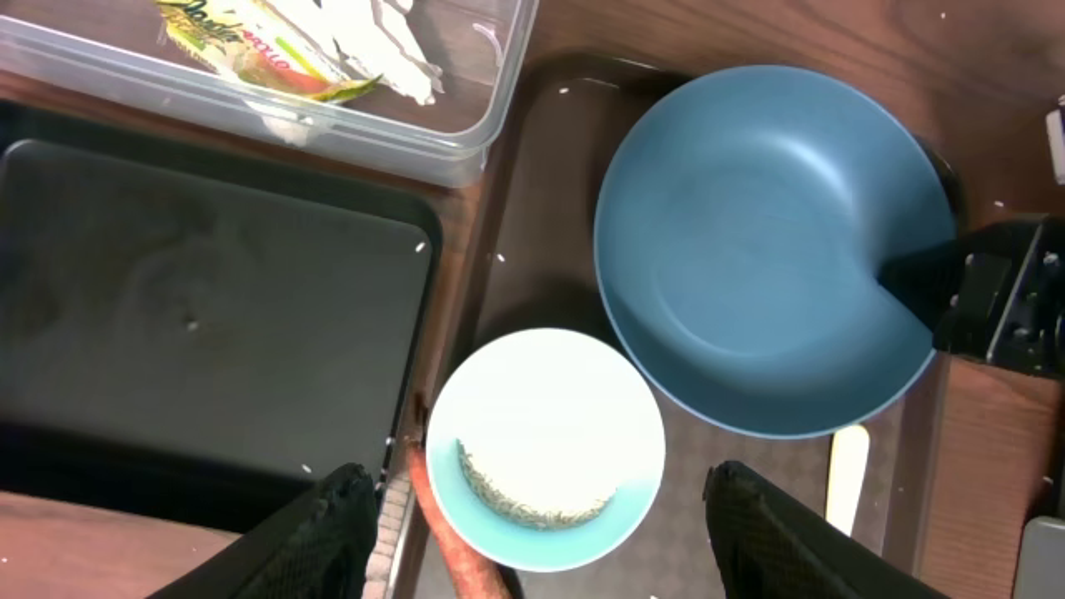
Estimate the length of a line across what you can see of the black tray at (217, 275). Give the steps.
Real size ≈ 20.3 cm
Endpoints: (144, 513), (225, 153)
Size in pixels = √((225 - 144)² + (513 - 153)²) = 369 px
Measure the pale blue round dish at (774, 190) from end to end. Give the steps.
Real size ≈ 20.7 cm
Endpoints: (738, 429), (802, 70)
Size in pixels = √((802 - 738)² + (429 - 70)²) = 365 px
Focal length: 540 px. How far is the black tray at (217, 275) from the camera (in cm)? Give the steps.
Depth = focal length · real size / size in pixels = 540 · 20.3 / 369 = 29.7 cm
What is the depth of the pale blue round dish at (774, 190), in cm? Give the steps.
Depth = focal length · real size / size in pixels = 540 · 20.7 / 365 = 30.6 cm
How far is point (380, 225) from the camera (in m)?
0.321
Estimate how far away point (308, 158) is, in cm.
32.0
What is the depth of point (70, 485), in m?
0.289
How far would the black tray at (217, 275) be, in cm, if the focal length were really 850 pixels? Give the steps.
Depth = focal length · real size / size in pixels = 850 · 20.3 / 369 = 46.8 cm
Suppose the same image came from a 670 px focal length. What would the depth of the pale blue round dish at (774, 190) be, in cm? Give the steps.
Depth = focal length · real size / size in pixels = 670 · 20.7 / 365 = 38.0 cm
